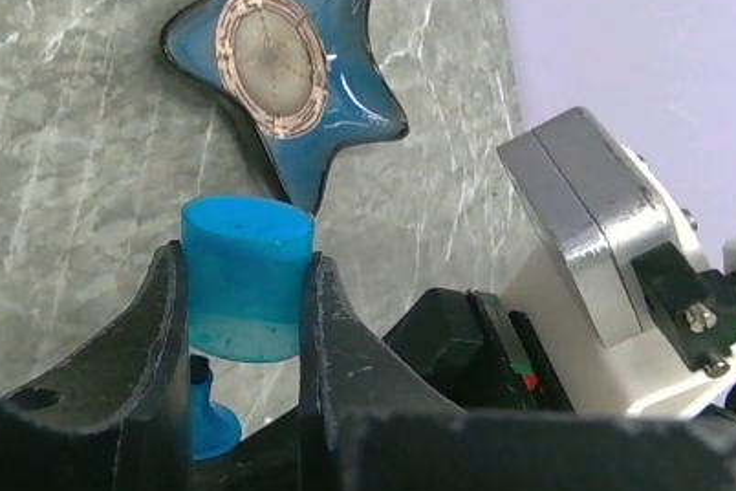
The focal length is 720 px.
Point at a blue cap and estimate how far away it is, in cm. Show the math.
Pixel: (248, 281)
Edges: (248, 198), (248, 363)
Size in the image = 363 − 198 = 165 px
Real size ≈ 3.2 cm
Depth = focal length × real size ÷ size in the image = 720 × 3.2 ÷ 165 = 14.0 cm
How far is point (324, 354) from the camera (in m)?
0.092
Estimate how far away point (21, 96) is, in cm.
36.2
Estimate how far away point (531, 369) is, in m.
0.183
